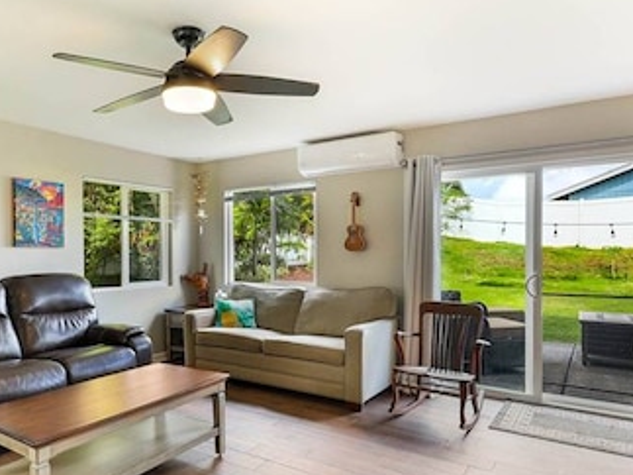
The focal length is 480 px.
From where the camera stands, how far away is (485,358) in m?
4.60

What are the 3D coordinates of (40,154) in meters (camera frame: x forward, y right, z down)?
(4.01, -2.52, -0.75)

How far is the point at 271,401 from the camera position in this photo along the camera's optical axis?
3909 millimetres

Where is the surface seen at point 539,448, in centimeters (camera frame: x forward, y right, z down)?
(320, 135, 134)

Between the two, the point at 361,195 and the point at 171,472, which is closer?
the point at 171,472

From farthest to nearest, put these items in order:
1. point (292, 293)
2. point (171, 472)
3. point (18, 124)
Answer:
point (292, 293) > point (18, 124) > point (171, 472)

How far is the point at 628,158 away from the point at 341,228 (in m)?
2.25

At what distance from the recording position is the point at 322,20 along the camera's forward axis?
250 centimetres

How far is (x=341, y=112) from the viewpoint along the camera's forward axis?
160 inches

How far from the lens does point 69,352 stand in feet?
11.1

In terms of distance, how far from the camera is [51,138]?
412cm

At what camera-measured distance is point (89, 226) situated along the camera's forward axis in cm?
451

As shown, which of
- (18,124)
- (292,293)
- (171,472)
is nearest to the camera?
(171,472)

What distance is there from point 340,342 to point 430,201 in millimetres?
1461

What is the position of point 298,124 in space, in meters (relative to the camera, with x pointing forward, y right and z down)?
(4.34, -0.21, -0.97)

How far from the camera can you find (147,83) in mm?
3181

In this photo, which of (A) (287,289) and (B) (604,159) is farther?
(A) (287,289)

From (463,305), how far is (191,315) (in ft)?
8.08

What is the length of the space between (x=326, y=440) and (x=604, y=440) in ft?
5.86

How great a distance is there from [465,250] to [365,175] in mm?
1145

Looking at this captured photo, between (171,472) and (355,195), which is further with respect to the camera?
(355,195)

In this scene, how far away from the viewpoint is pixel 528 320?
419 centimetres

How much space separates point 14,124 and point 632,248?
5.13 m
